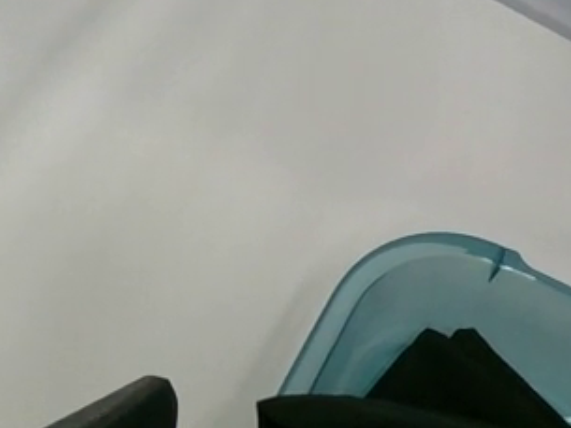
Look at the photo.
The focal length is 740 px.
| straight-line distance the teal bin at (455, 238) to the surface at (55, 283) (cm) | 23.5 |
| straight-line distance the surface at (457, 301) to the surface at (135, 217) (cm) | 20.7 |
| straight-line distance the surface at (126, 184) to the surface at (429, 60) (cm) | 25.5 |
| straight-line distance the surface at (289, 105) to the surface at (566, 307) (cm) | 24.5 |
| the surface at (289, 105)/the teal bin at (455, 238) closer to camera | teal bin at (455, 238) |
